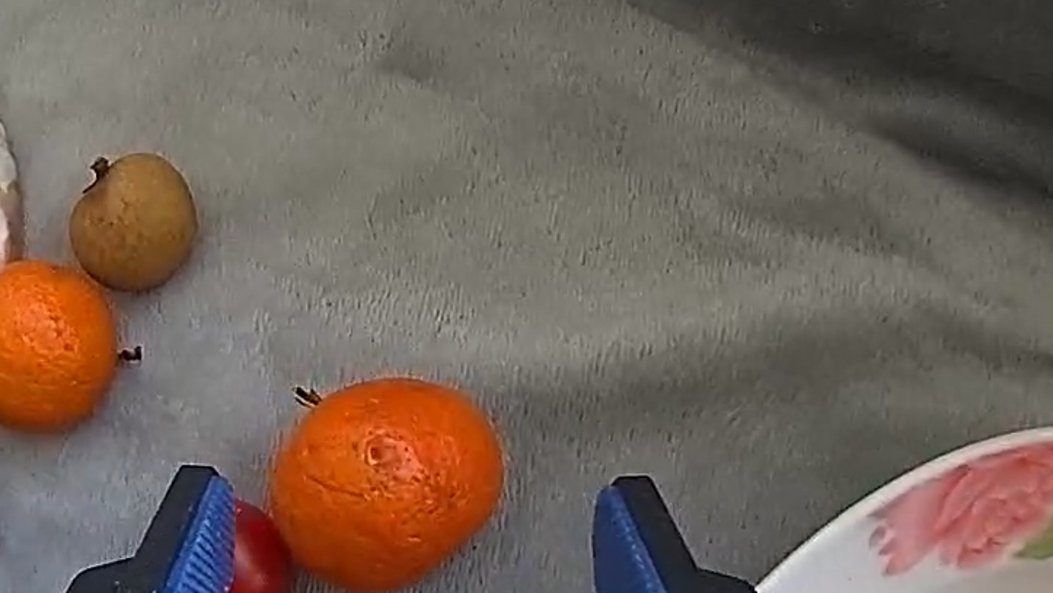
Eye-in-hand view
Edge to edge, how wide is the large orange located at [386, 474]?
Approx. 4.0 cm.

How much jaw opening does the small brown fruit located at [136, 217] require?
Approx. 2.7 cm.

Depth-wise, the large orange located at [386, 474] or the small brown fruit located at [136, 217]: which comes first?
The large orange.

